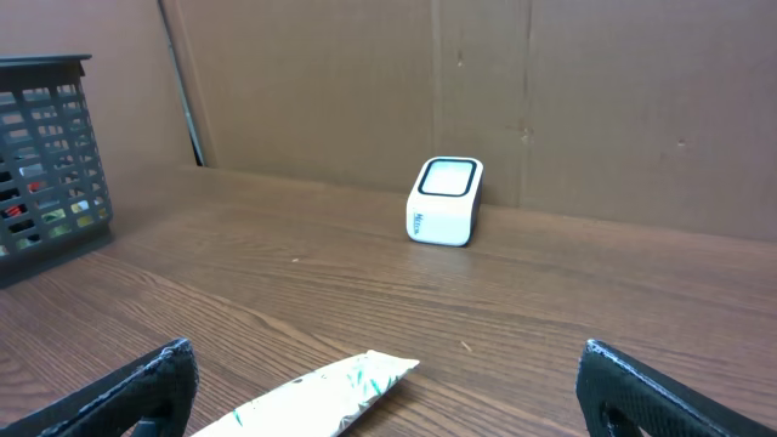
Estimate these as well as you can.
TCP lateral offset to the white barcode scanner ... 7.5cm to the right.
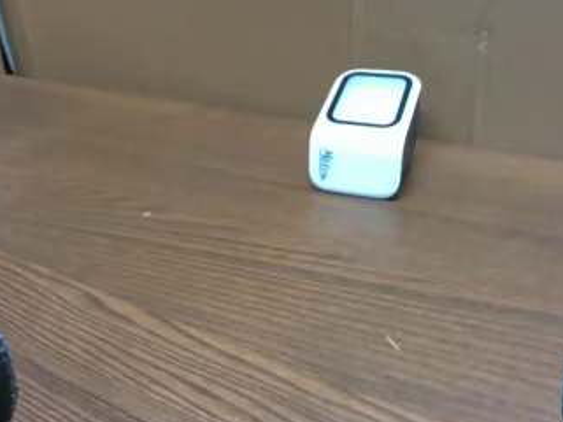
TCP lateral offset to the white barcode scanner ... 6.8cm to the right.
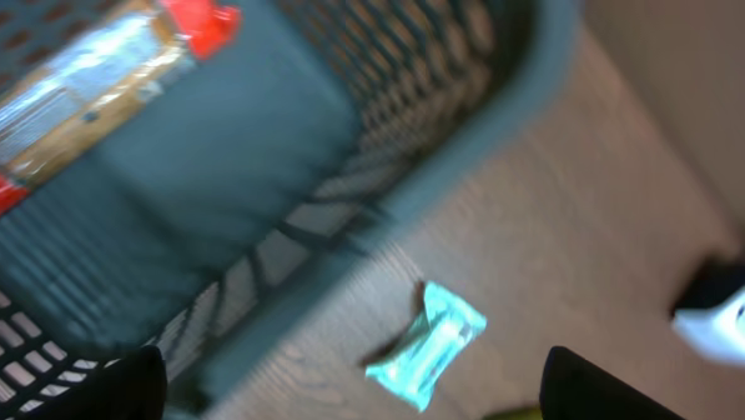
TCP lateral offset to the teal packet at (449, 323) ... 11.2cm to the right.
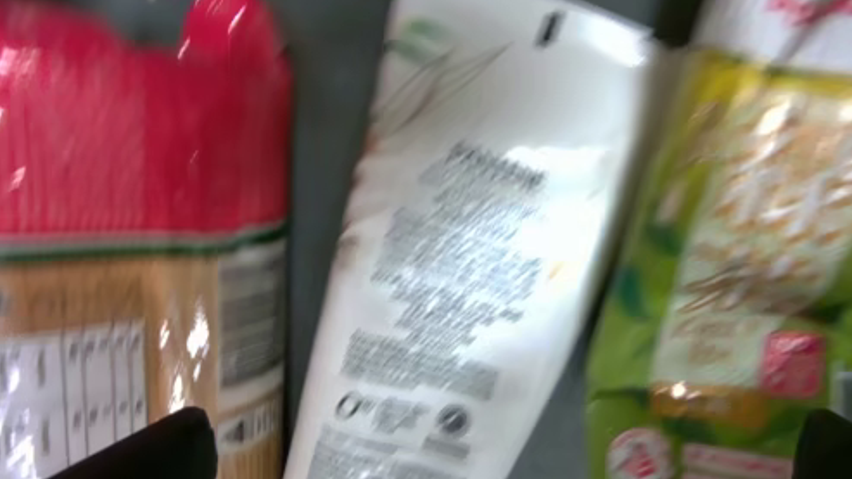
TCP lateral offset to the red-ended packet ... 7.9cm to the left.
